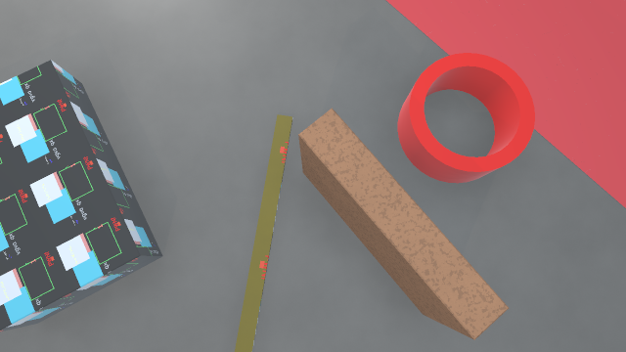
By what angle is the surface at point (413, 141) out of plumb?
1°

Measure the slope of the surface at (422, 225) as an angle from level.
0°

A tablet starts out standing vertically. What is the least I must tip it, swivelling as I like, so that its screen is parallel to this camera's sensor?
79°

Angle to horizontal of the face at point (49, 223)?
0°

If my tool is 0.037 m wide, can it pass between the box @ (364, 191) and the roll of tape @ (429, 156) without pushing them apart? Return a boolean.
True

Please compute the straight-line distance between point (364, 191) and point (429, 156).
0.105 m

